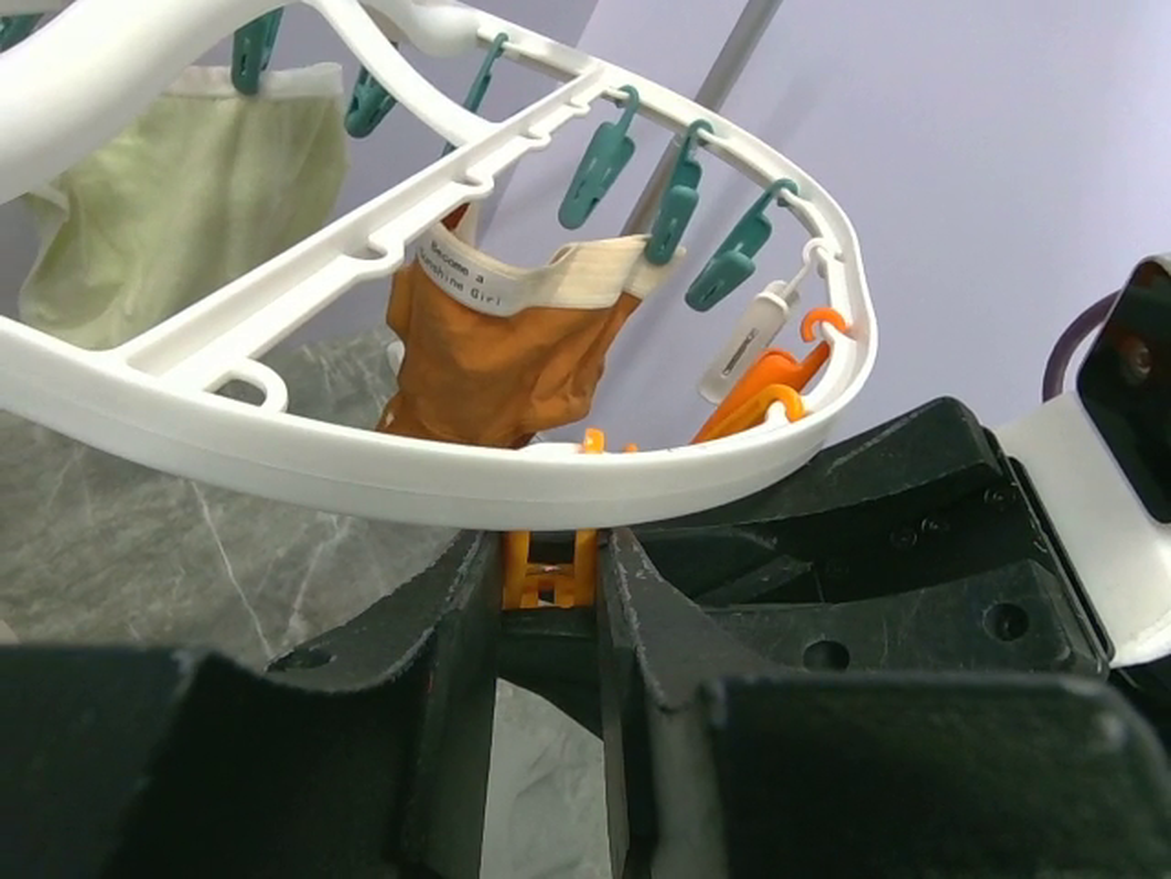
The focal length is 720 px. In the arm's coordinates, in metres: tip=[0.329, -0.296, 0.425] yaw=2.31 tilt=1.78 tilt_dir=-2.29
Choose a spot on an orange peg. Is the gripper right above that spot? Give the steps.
Orange peg: at (546, 574)
Going straight down, the gripper lands at: (544, 544)
Offset right in the picture: about 0.004 m
Offset up in the picture: about -0.001 m
Picture right, in the arm's axes = (cos(yaw), sin(yaw)) = (cos(2.31), sin(2.31)) = (-0.674, 0.739)
Picture up, in the arm's axes = (-sin(yaw), cos(yaw)) = (-0.739, -0.674)
Move = offset right * picture right + offset up * picture up = 0.004 * (-0.674, 0.739) + (-0.001) * (-0.739, -0.674) = (-0.002, 0.004) m
Goal = tip + move = (0.329, -0.296) + (-0.002, 0.004) = (0.327, -0.292) m
Distance to move = sqrt((-0.002)^2 + 0.004^2) = 0.004 m
Lined up (within 0.02 m)? 0.004 < 0.02, so yes
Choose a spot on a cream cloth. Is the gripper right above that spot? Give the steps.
Cream cloth: at (185, 184)
Going straight down, the gripper lands at: (544, 544)
Offset right in the picture: about -0.195 m
Offset up in the picture: about 0.313 m
Picture right, in the arm's axes = (cos(yaw), sin(yaw)) = (cos(2.31), sin(2.31)) = (-0.674, 0.739)
Picture up, in the arm's axes = (-sin(yaw), cos(yaw)) = (-0.739, -0.674)
Move = offset right * picture right + offset up * picture up = -0.195 * (-0.674, 0.739) + 0.313 * (-0.739, -0.674) = (-0.100, -0.355) m
Goal = tip + move = (0.329, -0.296) + (-0.100, -0.355) = (0.229, -0.651) m
Distance to move = sqrt((-0.100)^2 + (-0.355)^2) = 0.369 m
Lined up (within 0.02 m)? 0.369 >= 0.02, so no
